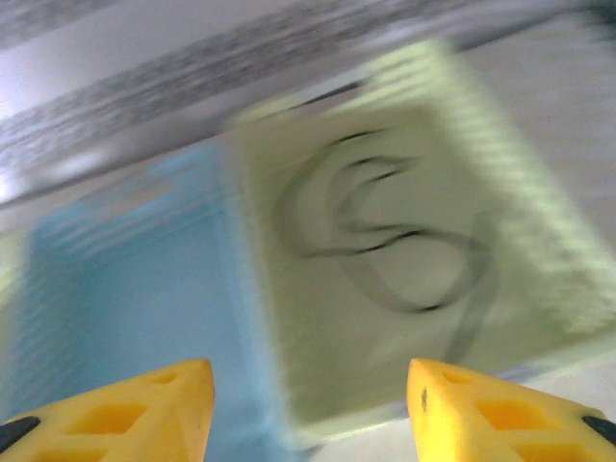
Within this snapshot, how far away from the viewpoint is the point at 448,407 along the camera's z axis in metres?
0.070

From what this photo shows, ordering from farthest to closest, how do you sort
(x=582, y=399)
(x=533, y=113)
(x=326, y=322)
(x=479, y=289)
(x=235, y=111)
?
(x=235, y=111), (x=533, y=113), (x=326, y=322), (x=479, y=289), (x=582, y=399)

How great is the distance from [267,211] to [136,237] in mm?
161

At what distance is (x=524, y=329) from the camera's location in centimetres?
27.9

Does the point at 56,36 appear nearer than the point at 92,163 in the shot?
Yes

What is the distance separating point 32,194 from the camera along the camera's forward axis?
56.1 centimetres

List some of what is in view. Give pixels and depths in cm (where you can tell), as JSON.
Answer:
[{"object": "black cable", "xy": [385, 234]}, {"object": "green basket", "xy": [539, 290], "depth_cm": 28.5}]

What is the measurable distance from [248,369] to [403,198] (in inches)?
8.23

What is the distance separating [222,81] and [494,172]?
1.082 feet

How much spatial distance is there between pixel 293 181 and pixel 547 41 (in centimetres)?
31.6

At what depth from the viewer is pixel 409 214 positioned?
35.0 cm

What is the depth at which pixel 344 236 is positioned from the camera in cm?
35.9

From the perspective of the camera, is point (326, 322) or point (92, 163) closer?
point (326, 322)

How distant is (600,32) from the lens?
15.72 inches

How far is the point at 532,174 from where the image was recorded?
0.252 m

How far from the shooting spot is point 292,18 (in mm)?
410

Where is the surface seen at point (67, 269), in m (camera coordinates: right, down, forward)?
(-0.252, 0.037, 0.394)

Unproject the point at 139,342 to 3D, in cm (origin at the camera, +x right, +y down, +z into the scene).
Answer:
(-16.5, 10.5, 36.8)
